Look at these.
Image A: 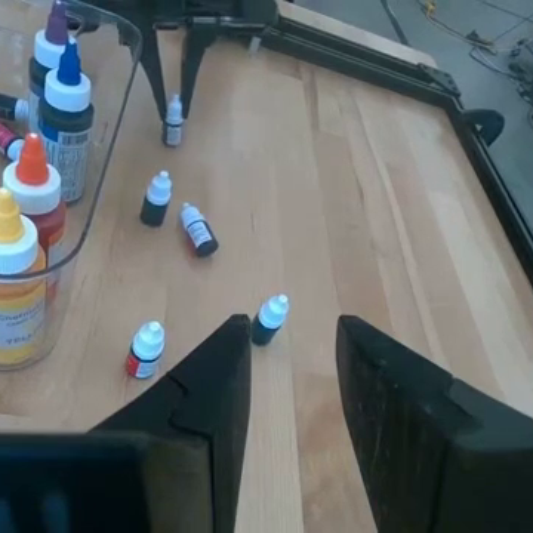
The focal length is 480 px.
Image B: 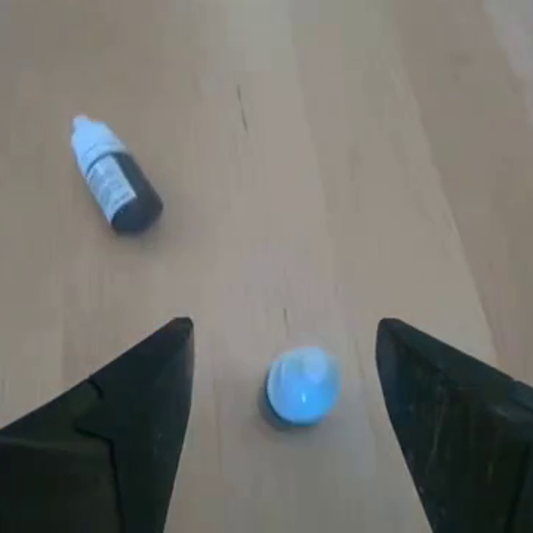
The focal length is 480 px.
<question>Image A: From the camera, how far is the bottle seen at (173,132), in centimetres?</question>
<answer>Looks like 43.7 centimetres.</answer>
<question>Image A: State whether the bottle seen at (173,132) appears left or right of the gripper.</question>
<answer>Left!</answer>
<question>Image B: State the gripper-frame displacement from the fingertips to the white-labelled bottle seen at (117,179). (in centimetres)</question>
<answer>That's 5.3 centimetres left, 2.6 centimetres up and 6.2 centimetres forward.</answer>
